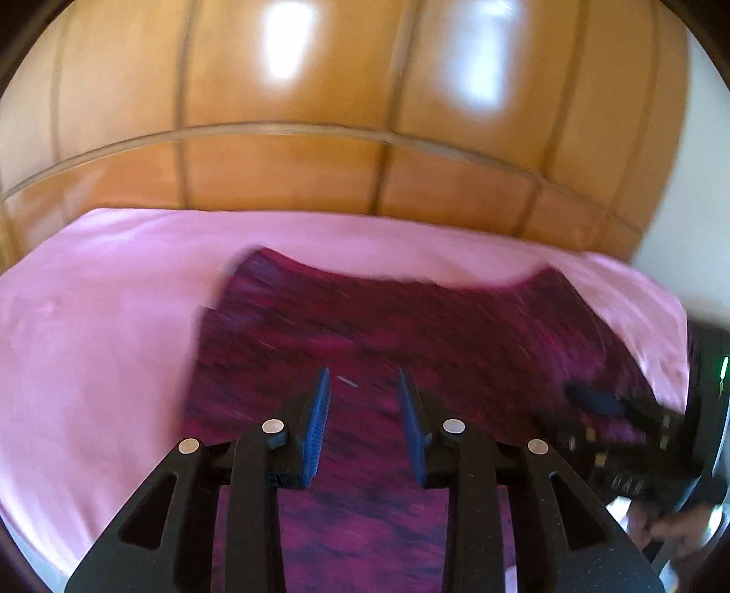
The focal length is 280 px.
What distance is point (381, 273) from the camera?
37.7 centimetres

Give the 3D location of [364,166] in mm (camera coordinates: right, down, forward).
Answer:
(4, -262, 488)

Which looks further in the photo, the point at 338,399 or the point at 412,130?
the point at 412,130

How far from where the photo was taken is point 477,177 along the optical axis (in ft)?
1.726

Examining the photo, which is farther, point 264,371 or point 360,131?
point 360,131

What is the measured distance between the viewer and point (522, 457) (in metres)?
0.063

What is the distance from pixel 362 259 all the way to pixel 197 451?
1.150 ft

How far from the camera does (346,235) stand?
0.445 meters

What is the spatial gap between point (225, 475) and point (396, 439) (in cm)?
16.5

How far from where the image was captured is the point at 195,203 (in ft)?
1.553

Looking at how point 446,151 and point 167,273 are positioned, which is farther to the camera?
point 446,151

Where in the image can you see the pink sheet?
(91, 319)

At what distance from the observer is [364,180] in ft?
1.674

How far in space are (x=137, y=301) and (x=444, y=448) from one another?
0.356 m

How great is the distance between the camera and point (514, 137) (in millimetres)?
453

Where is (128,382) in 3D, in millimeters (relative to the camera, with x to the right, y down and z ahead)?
(-221, 73, 192)

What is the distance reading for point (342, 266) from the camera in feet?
1.208

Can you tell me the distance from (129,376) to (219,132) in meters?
0.416
